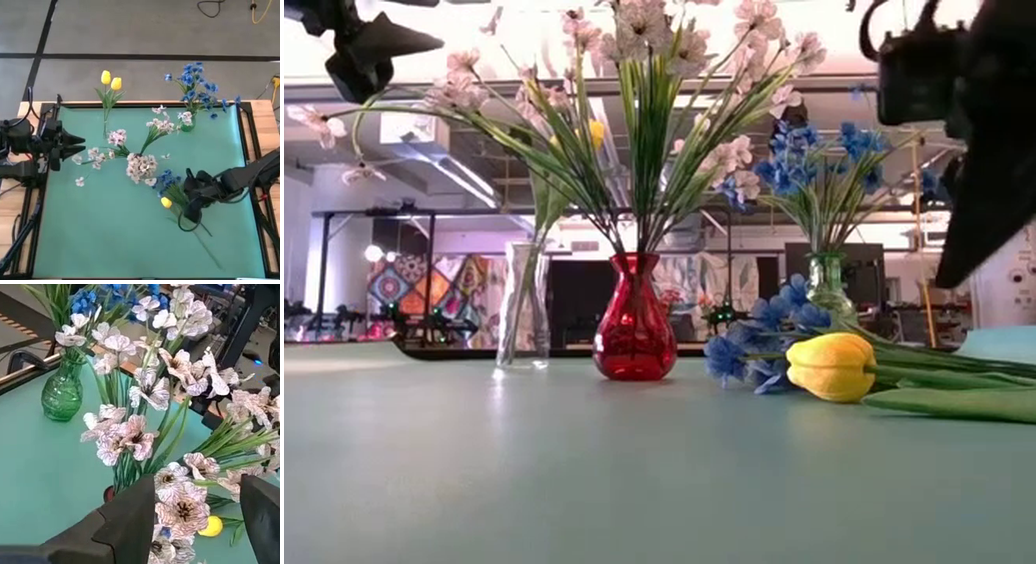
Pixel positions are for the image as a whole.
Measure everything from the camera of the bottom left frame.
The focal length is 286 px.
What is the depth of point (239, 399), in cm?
29.1
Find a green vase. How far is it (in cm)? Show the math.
Location: (62, 396)
Opposite edges: (52, 420), (75, 362)
Size in the image = sqrt((75 - 52)**2 + (420 - 362)**2) = 62 px
Actual size ~ 11.9 cm
Depth = focal length * actual size / size in the image = 286 * 11.9 / 62 = 54.9 cm
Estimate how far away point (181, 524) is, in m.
0.155
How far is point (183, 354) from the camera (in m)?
0.205
